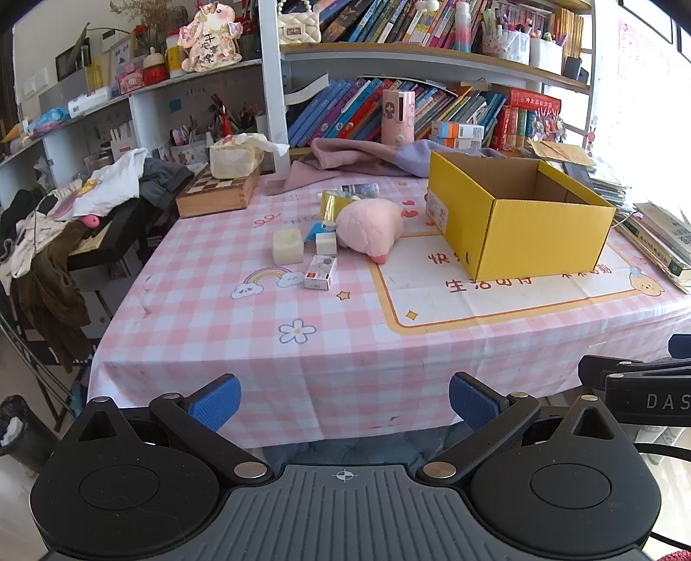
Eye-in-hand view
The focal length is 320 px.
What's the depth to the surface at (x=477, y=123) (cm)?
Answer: 78.8
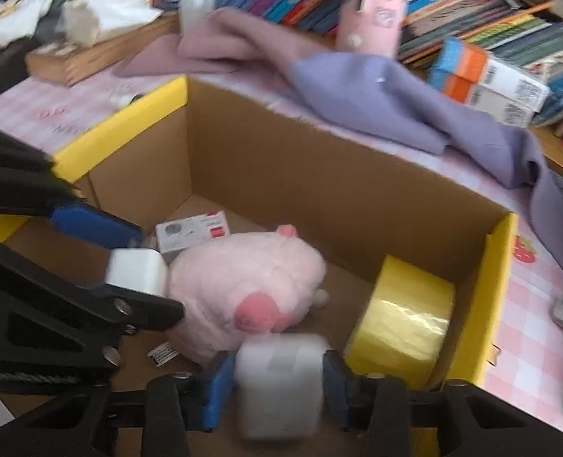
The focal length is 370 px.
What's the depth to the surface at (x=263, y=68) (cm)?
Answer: 48.5
